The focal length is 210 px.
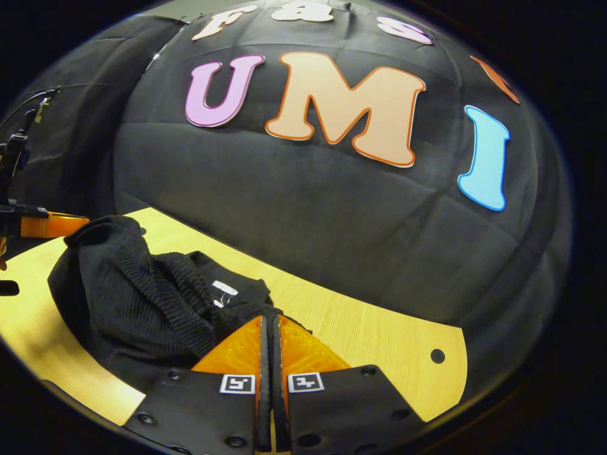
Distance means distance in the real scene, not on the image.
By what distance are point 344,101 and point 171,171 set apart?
0.565 meters

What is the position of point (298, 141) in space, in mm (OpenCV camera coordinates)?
(-4, -228, 453)

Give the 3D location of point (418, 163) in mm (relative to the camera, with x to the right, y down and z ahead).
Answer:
(270, -169, 410)

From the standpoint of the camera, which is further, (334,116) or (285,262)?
(285,262)

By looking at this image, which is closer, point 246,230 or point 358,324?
point 358,324

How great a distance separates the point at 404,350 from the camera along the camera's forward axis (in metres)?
0.349

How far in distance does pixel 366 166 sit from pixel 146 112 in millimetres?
789

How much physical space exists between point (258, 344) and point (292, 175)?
43.7cm

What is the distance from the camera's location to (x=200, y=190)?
55.5cm

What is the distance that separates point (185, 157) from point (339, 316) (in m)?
0.650

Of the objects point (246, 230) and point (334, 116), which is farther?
point (246, 230)

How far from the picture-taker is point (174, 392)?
0.037 metres

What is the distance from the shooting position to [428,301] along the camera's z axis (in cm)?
49.2

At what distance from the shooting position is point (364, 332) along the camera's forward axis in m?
0.380

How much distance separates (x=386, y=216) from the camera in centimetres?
46.1

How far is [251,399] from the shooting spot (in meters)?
0.044

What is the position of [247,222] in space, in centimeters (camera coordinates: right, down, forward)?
(-14.9, -1.7, 54.7)

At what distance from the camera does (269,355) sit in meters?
0.083

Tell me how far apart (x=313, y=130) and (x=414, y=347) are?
0.619 m

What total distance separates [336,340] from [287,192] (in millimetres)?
383

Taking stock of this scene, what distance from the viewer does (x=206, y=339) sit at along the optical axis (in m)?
0.139
